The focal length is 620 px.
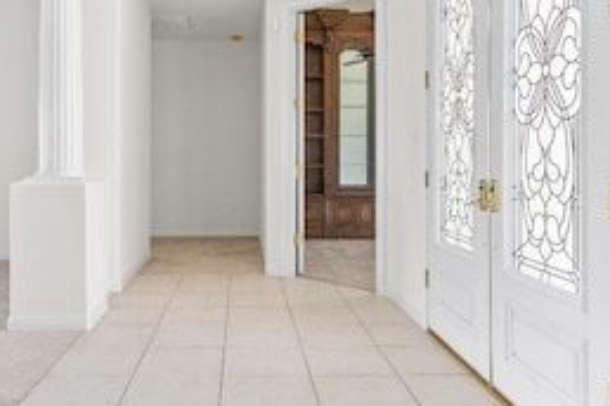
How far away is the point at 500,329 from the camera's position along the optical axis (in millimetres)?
3101

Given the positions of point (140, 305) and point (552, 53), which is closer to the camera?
point (552, 53)

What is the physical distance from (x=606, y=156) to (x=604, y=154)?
0.05 ft

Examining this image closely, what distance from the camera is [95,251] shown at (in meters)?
4.34

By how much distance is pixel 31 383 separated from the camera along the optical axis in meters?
3.15

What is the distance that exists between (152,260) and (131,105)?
6.75ft

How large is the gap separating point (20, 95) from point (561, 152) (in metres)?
5.83

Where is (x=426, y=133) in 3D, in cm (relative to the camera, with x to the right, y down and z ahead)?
(79, -48, 419)

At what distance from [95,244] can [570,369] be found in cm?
311

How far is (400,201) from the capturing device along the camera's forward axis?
4821mm

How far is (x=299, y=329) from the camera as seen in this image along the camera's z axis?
4.24 meters

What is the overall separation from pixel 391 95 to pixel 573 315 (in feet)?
9.29

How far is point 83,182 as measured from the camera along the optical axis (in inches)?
163

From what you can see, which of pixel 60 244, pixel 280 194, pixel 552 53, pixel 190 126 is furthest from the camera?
pixel 190 126

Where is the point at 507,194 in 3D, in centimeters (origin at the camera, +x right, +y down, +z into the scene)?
(92, -5, 299)

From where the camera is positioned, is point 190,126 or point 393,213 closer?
point 393,213

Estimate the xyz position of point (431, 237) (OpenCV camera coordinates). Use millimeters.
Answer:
(802, 204, 4166)

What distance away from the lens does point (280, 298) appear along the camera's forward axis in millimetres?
5143

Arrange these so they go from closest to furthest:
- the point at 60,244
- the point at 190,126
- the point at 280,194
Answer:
1. the point at 60,244
2. the point at 280,194
3. the point at 190,126

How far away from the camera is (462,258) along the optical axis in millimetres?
3620

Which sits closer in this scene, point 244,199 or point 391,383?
point 391,383

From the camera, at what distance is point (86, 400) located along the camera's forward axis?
9.64 feet

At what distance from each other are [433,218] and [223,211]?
5317 millimetres
